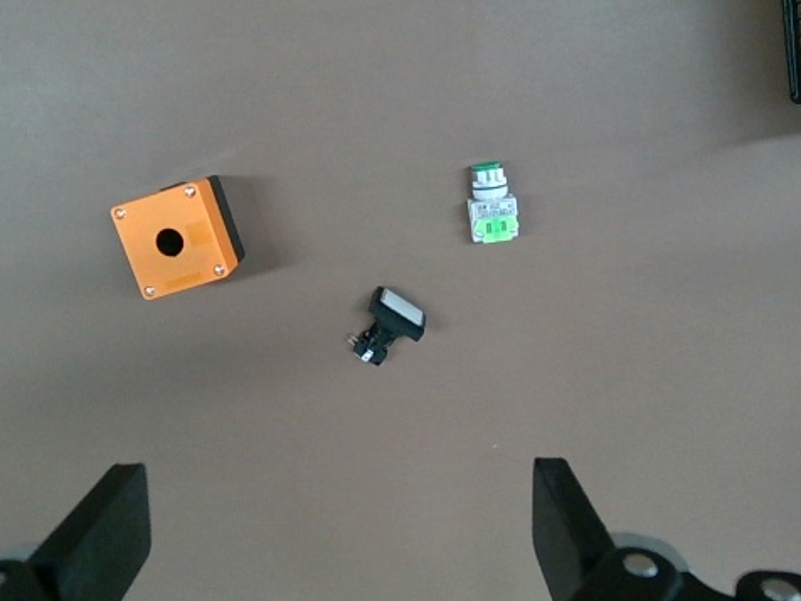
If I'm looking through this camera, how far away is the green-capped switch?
52.7 centimeters
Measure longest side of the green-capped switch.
6.5 centimeters
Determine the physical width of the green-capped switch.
3.8 centimeters
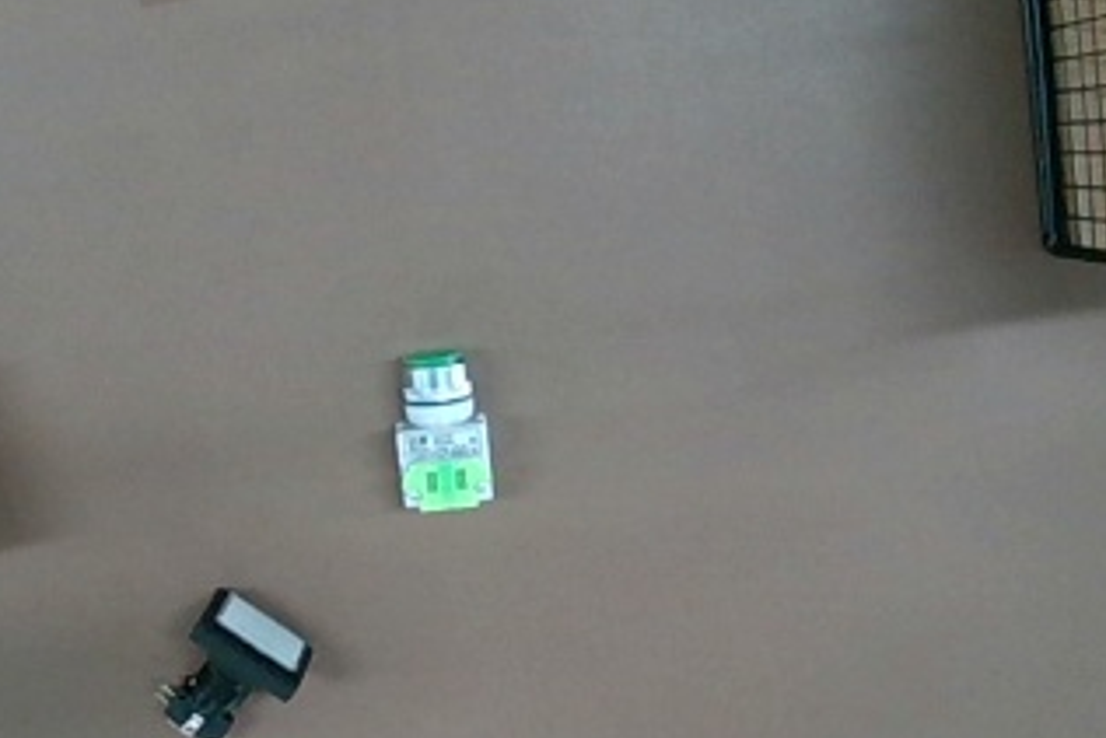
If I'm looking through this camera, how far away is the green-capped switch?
55.3 centimeters
